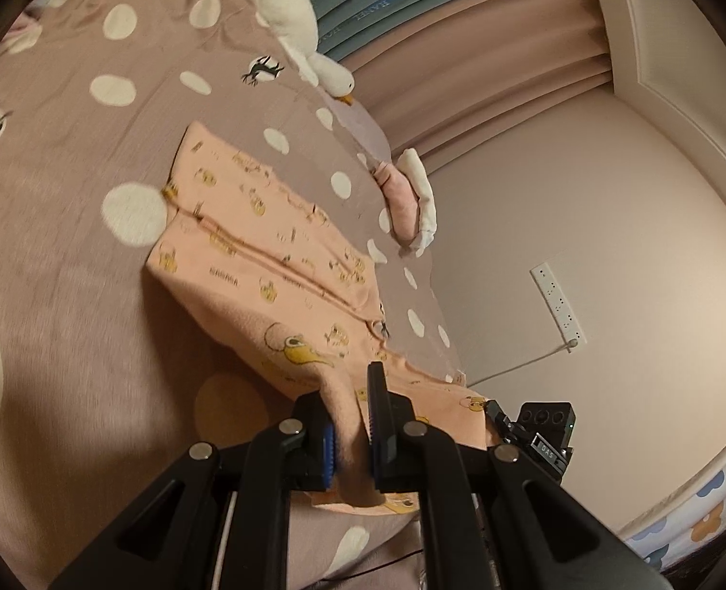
Operator: Distance from the surface at (317, 121) to the power strip @ (559, 304)? Roughly is fine.
Robot: Approximately 114 centimeters
Operator: Tell me how far into the scene the power strip @ (559, 304) sits, measured from the camera. Roughly is fine.
Robot: Approximately 106 centimeters
Operator: Estimate depth: the small peach garment @ (263, 251). Roughly is fine.
Robot: Approximately 30 centimeters
Operator: How much farther away does the surface at (527, 386) sit than the surface at (319, 206)? Roughly is fine.
Robot: Approximately 50 centimeters
Operator: What distance is the surface at (418, 137) from the camera at? Roughly is fine.
Robot: Approximately 148 centimeters
Operator: Which of the surface at (390, 272) and the surface at (377, 522) is at the greater distance from the camera?
Robot: The surface at (390, 272)
Operator: the depth at the surface at (317, 121)? Roughly is fine.
Robot: Approximately 57 centimeters
